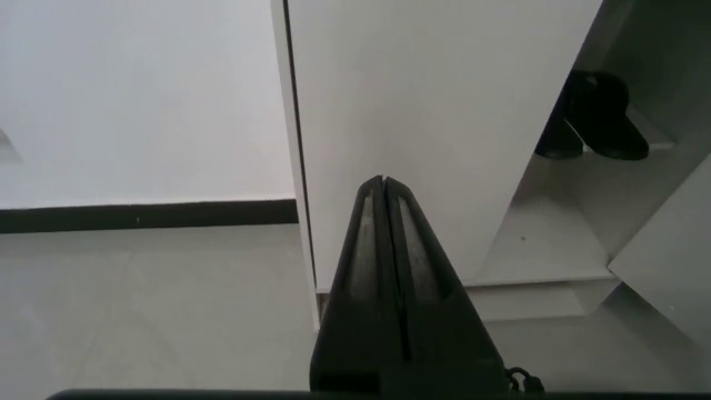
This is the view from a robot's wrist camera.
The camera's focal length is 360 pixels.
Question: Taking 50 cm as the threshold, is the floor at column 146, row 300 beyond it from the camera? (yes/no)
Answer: Yes

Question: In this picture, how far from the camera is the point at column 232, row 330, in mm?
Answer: Close to 722 mm.

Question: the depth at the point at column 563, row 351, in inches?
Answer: Its depth is about 28.0 in.

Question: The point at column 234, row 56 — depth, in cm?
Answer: The point at column 234, row 56 sits about 61.5 cm away.

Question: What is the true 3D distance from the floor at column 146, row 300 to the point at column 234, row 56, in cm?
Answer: Looks like 53.2 cm.

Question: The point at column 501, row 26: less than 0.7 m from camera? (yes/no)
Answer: Yes

